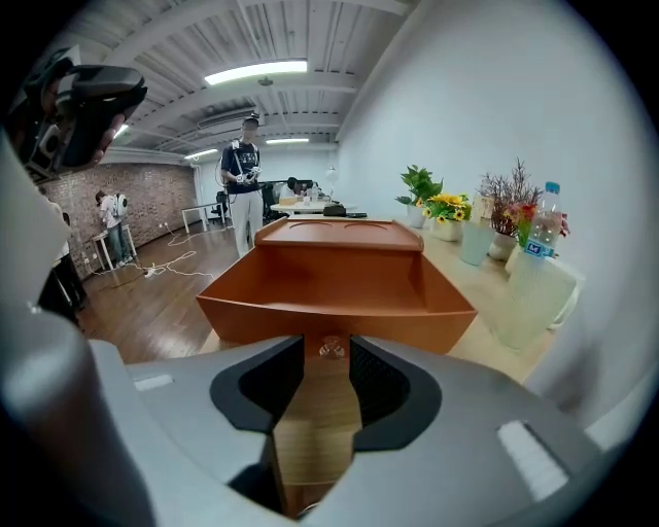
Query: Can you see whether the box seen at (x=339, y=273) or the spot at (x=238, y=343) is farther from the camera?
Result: The box seen at (x=339, y=273) is further away.
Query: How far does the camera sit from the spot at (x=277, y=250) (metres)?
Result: Its depth is about 0.234 metres.
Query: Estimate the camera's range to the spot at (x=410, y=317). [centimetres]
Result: 11.3 centimetres, roughly.
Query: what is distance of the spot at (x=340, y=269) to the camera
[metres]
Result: Maybe 0.236 metres.
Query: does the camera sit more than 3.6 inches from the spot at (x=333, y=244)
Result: yes
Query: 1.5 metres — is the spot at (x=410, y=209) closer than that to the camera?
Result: yes
